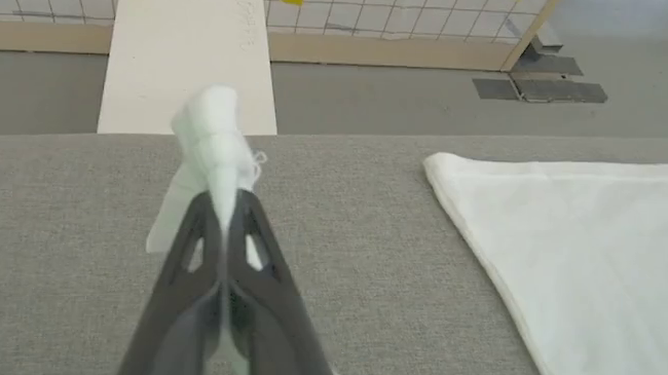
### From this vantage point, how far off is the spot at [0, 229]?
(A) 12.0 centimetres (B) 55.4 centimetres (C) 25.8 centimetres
C

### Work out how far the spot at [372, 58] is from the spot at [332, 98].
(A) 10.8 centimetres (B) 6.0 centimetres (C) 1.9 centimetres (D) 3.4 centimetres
A

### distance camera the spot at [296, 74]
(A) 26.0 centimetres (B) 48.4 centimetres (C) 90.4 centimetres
C

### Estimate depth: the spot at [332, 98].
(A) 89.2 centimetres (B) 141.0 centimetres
A

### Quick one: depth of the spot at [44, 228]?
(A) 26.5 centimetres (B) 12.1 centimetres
A

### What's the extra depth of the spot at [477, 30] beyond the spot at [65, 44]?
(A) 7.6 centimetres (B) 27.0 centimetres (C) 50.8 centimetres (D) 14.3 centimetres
D

